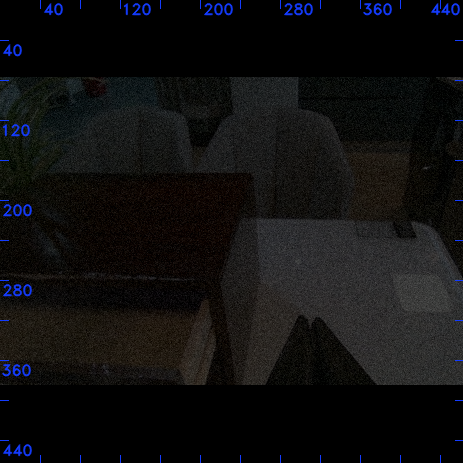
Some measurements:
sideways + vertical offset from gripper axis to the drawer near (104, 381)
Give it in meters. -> Slide 0.147 meters to the left and 0.159 meters down.
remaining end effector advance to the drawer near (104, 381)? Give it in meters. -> Looks like 0.109 meters.
